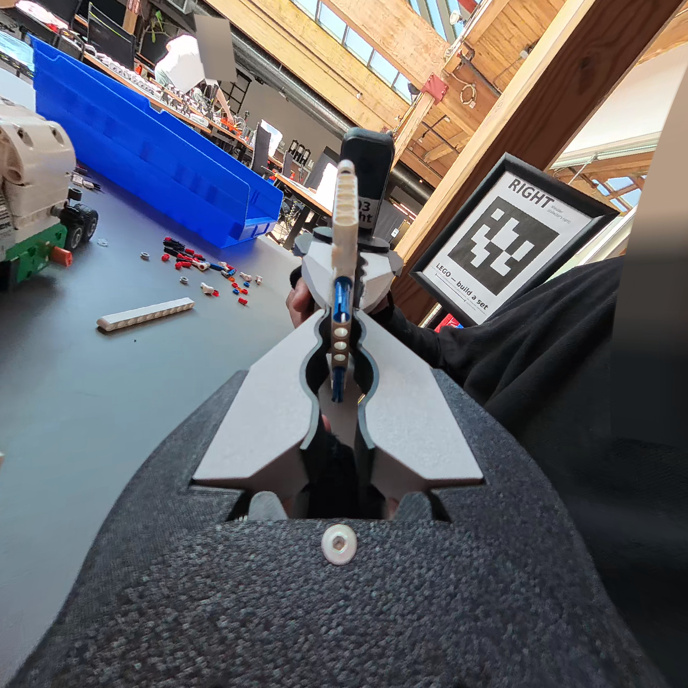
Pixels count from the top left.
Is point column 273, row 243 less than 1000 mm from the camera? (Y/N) Y
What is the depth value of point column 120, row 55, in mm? 2851 mm
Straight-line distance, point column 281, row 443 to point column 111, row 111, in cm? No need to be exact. 50 cm
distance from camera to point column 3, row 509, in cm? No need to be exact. 11 cm
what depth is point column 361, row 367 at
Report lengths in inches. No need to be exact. 4 in
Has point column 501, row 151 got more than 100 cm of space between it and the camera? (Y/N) N
